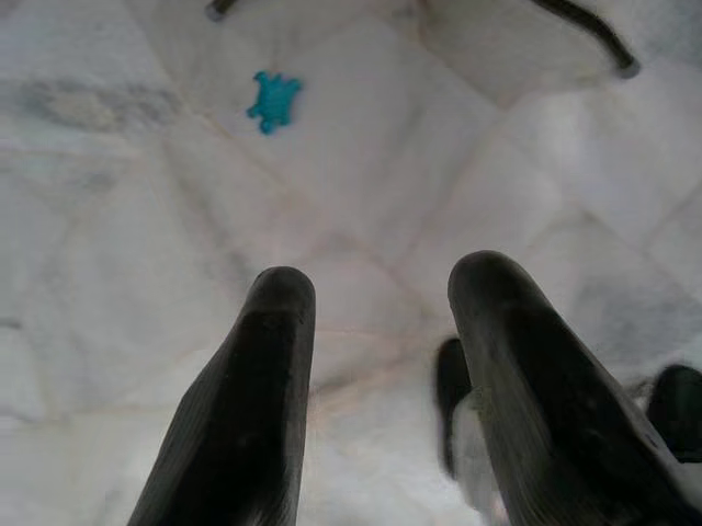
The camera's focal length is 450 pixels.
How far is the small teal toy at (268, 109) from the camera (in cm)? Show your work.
Physical size ≈ 9.7 cm
Edge pixels: (262, 132), (280, 74)
Size in pixels = √((280 - 262)² + (132 - 74)²) = 61 px
Depth = focal length · physical size / size in pixels = 450 · 9.7 / 61 = 71.6 cm
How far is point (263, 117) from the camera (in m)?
0.700
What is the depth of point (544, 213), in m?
0.664
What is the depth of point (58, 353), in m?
0.705
